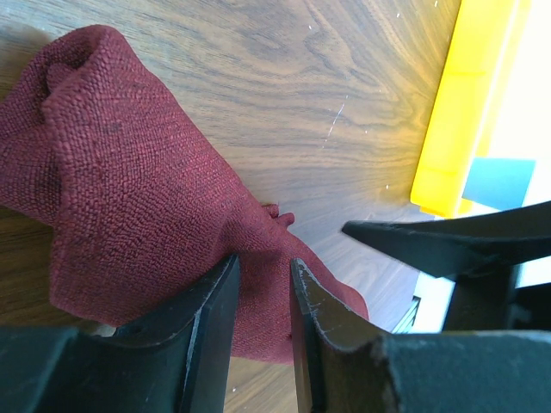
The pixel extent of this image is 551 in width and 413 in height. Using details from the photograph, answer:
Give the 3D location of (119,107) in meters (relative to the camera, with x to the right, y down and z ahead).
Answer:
(-0.044, -0.028, 0.090)

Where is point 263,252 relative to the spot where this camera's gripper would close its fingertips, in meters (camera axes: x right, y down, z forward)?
(0.000, -0.005, 0.005)

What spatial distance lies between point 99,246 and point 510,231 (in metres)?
0.164

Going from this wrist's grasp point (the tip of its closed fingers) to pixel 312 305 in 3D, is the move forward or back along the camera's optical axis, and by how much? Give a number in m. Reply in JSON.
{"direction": "back", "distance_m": 0.057}

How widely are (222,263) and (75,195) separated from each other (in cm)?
6.0

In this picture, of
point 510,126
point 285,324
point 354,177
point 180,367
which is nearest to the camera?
point 180,367

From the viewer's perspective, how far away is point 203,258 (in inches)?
4.87

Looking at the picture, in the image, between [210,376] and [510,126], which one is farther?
[510,126]

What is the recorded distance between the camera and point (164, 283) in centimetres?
11.3

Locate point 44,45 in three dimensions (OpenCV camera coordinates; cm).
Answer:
(-6.4, -4.5, 9.0)

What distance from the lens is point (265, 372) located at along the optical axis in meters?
0.248

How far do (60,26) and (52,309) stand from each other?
0.087 m

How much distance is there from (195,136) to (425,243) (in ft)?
0.430

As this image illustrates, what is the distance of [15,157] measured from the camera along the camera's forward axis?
83mm

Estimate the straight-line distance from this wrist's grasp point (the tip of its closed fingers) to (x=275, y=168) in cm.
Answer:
6.5

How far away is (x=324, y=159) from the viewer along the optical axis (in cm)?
23.6

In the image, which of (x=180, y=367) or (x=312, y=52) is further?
(x=312, y=52)

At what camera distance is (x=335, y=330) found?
0.236 feet

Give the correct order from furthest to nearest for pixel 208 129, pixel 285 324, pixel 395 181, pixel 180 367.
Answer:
pixel 395 181, pixel 285 324, pixel 208 129, pixel 180 367

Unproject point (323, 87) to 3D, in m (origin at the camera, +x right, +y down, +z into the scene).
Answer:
(0.026, -0.077, 0.210)

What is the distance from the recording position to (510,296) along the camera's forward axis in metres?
0.163

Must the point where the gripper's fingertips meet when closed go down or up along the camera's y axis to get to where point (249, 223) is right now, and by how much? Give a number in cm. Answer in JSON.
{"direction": "up", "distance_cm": 1.9}

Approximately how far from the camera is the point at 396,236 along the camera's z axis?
18.7 cm

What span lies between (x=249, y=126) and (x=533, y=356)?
149mm

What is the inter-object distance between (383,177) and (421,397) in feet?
1.114

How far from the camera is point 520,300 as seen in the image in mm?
162

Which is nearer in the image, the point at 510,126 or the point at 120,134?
the point at 120,134
